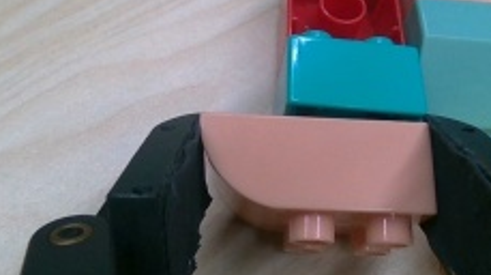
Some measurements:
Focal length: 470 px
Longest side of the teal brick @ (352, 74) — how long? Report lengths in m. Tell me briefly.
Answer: I'd say 0.028m.
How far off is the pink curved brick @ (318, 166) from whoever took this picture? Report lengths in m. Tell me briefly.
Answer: Roughly 0.085m.
